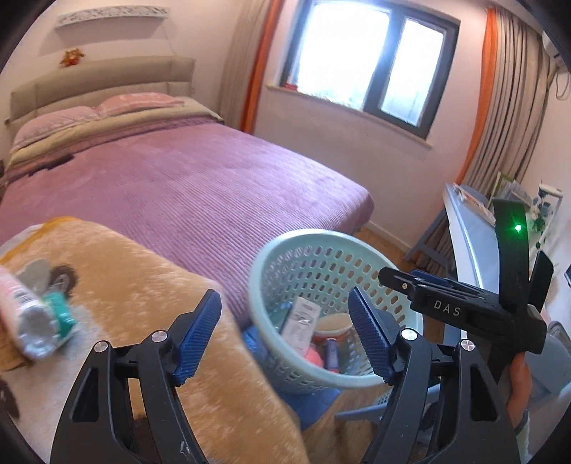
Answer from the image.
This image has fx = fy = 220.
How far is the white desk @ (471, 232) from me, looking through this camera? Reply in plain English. That's 574 mm.
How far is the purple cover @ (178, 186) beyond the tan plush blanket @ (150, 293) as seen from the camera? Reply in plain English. The purple cover @ (178, 186) is farther by 530 mm.
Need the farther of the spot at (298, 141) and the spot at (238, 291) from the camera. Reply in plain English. The spot at (298, 141) is more distant.
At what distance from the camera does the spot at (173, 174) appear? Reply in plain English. Depth: 774 mm.
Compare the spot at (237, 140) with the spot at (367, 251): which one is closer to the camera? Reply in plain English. The spot at (367, 251).
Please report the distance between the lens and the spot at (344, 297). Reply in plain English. Roughly 438 mm.
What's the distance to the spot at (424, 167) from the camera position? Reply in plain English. The spot at (424, 167) sits about 1413 mm away.
